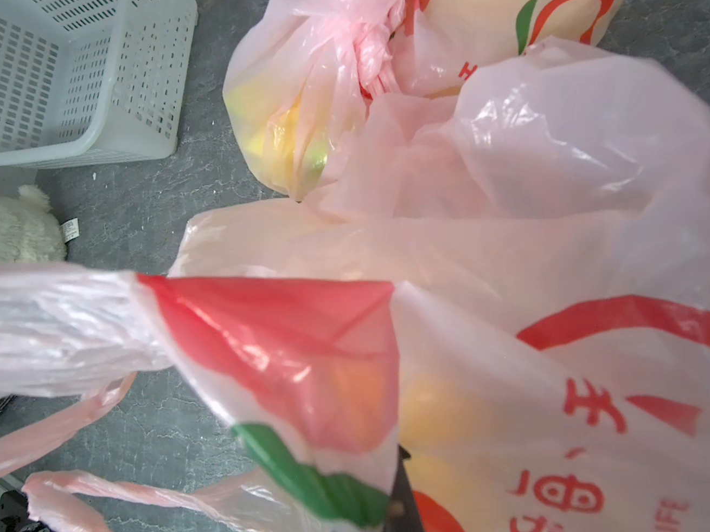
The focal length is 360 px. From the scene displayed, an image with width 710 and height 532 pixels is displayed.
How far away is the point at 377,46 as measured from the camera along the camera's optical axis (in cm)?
18.7

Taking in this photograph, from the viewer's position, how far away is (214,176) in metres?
0.416

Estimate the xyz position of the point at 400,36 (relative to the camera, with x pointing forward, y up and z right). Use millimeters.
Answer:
(190, 115, 25)

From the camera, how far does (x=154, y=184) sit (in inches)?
18.01

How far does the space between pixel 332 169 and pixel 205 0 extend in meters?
0.377

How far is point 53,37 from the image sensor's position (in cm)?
56.2

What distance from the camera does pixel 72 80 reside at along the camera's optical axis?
558 mm

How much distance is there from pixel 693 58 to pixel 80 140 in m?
0.495

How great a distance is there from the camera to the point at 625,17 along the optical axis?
24.8cm

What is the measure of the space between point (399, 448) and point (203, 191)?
402mm

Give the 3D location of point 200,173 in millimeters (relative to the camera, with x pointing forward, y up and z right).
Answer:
(425, 99, -172)

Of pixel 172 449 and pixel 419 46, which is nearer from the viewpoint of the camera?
pixel 419 46

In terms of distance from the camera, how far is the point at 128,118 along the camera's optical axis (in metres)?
0.373

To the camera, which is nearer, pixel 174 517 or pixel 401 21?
pixel 401 21

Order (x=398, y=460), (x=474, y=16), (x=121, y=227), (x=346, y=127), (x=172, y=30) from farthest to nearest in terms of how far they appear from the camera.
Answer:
(x=121, y=227), (x=172, y=30), (x=346, y=127), (x=474, y=16), (x=398, y=460)

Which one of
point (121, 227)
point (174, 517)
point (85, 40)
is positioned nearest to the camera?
point (174, 517)

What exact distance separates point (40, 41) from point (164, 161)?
1.011 feet

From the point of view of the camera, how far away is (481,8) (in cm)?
17.3

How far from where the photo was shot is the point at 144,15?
37.7 cm

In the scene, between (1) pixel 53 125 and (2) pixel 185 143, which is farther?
(1) pixel 53 125

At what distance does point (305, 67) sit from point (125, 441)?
0.423m

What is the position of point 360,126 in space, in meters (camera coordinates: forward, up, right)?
(0.202, 0.073, 0.004)

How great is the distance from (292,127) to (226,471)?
303mm
